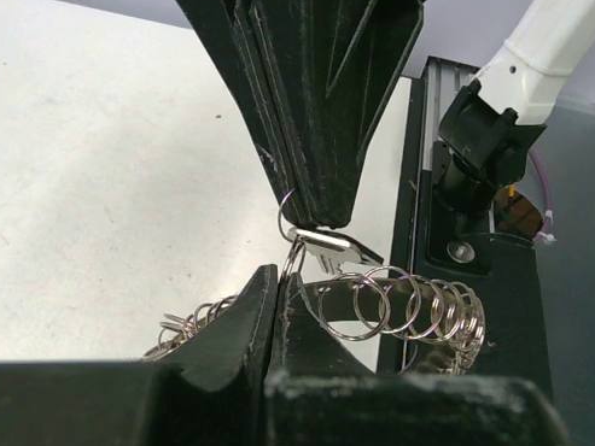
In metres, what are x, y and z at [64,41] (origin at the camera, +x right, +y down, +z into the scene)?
(-0.337, -0.263, 0.680)

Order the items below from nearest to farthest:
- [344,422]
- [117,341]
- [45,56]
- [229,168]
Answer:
[344,422], [117,341], [229,168], [45,56]

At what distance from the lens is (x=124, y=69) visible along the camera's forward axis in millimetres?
655

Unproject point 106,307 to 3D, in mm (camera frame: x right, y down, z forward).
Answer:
(-173, 77, 428)

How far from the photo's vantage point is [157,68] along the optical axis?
667 mm

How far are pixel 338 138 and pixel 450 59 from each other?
69.2 centimetres

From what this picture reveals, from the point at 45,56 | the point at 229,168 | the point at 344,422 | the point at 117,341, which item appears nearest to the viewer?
the point at 344,422

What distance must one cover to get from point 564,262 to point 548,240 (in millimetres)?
29

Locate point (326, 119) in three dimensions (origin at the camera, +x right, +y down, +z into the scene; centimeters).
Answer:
(0.8, -2.9, 13.4)

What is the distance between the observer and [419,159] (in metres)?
0.61

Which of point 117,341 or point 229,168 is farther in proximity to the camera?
point 229,168

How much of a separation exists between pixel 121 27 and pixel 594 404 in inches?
30.32

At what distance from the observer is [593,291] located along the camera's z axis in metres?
0.51

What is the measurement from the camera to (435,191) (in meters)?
0.56

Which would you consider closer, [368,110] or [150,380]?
[150,380]

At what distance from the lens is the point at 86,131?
56.8 centimetres

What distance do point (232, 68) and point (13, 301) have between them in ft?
1.27

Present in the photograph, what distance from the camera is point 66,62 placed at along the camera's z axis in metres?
0.65

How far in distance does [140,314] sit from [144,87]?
34.2cm

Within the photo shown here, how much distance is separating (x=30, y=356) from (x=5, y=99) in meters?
0.36

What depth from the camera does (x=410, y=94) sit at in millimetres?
702

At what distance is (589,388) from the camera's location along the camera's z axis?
0.43 meters

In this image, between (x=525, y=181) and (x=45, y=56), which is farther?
(x=45, y=56)
